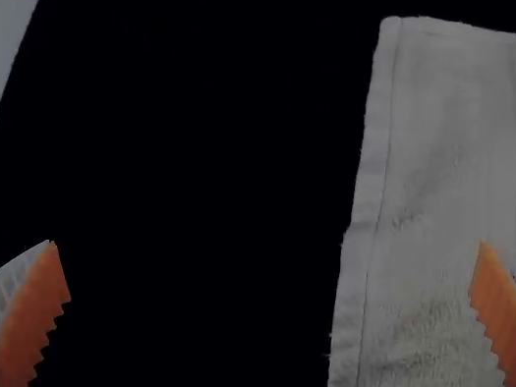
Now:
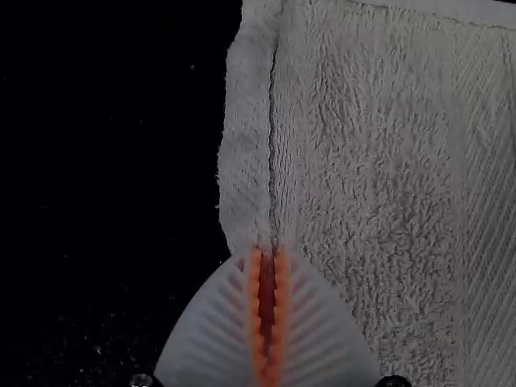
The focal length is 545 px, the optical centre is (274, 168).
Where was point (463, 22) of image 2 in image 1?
[476, 34]
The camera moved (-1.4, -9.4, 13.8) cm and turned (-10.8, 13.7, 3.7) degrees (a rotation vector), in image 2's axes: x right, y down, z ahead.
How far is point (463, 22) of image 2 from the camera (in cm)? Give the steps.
In image 1: (476, 34)
Lens distortion: too large to triangulate
Depth ≈ 14.4 cm
